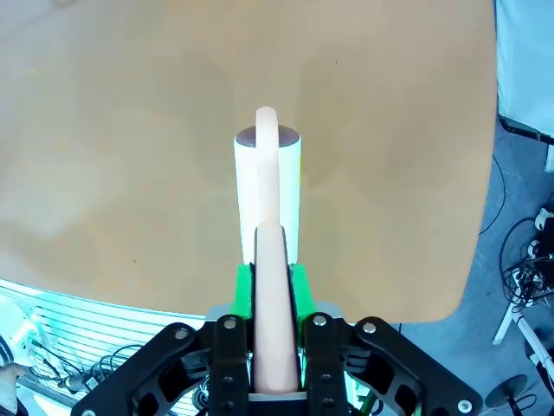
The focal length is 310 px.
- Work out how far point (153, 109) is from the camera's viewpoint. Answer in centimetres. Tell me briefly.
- Along the camera's viewing axis, point (153, 109) is 34.2 cm out.
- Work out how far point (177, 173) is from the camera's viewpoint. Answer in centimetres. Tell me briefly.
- Along the camera's viewing axis, point (177, 173) is 36.7 cm out.
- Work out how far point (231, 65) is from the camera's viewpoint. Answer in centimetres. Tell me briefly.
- Along the camera's viewing axis, point (231, 65) is 31.8 cm out.
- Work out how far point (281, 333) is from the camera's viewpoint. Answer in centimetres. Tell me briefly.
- Along the camera's viewing axis, point (281, 333) is 11.5 cm out.
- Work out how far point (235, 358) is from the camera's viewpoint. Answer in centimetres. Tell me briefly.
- Along the camera's viewing axis, point (235, 358) is 9.6 cm out.
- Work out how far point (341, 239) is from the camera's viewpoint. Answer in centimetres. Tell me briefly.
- Along the camera's viewing axis, point (341, 239) is 37.1 cm out.
